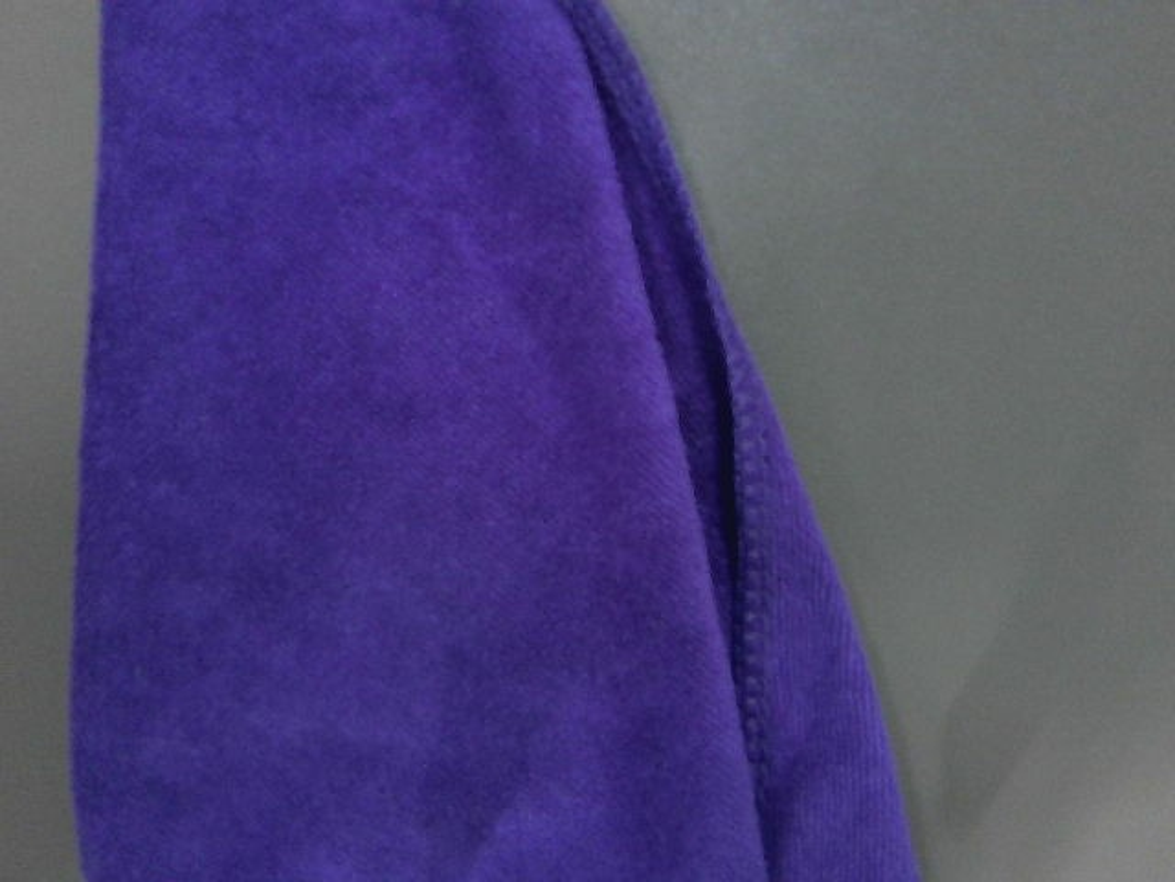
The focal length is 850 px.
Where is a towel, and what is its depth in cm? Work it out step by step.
Position in the image: (459, 592)
Edge pixels: (81, 441), (784, 441)
Span in the image = 784 − 81 = 703 px
Real span ≈ 12.1 cm
Depth = focal length × real span ÷ span in the image = 850 × 12.1 ÷ 703 = 14.6 cm
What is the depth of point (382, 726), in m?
0.152
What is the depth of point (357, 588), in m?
0.150
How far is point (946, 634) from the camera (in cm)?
15.9
